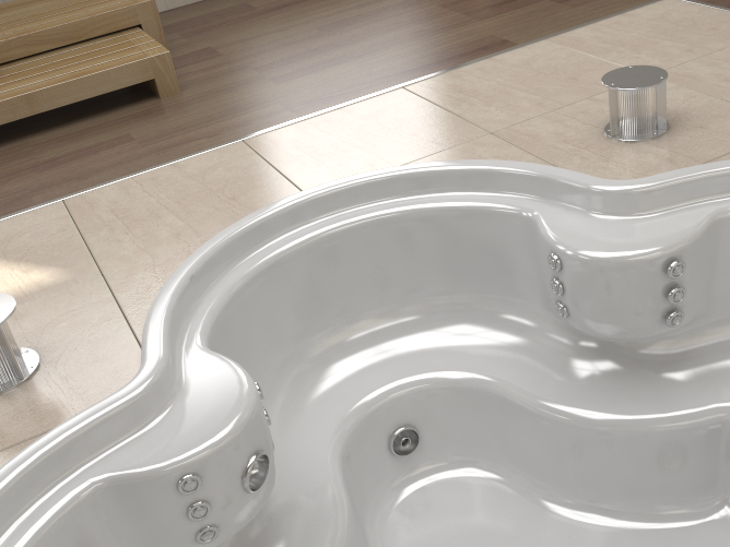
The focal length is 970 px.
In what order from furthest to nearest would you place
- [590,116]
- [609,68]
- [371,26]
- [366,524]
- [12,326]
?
[371,26] → [609,68] → [590,116] → [366,524] → [12,326]

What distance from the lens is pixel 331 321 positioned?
7.64 feet

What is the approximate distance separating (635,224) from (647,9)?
1325 millimetres

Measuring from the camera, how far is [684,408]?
200 centimetres

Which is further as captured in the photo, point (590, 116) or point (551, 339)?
point (590, 116)

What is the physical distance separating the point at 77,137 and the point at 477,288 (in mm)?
1360

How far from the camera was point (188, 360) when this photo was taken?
1.86m

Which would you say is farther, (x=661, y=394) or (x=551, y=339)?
(x=551, y=339)

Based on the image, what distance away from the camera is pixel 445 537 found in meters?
2.14

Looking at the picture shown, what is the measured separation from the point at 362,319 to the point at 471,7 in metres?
1.53

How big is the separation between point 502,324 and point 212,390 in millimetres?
822

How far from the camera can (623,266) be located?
1915 millimetres

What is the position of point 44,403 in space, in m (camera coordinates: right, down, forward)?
(-0.57, 0.23, 1.73)

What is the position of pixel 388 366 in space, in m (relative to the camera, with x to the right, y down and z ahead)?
(0.06, 0.22, 2.31)

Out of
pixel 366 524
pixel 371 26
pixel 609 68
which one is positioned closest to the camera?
pixel 366 524

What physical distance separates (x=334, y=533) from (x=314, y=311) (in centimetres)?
59

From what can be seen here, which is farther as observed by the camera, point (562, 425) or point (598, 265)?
point (562, 425)

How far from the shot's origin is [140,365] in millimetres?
1782

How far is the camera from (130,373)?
1.76 metres

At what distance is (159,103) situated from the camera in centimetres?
308

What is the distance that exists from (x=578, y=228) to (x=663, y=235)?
0.18 metres

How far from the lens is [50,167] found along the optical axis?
2.74 m

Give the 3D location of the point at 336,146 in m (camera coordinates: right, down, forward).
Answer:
(-0.07, -0.33, 2.51)
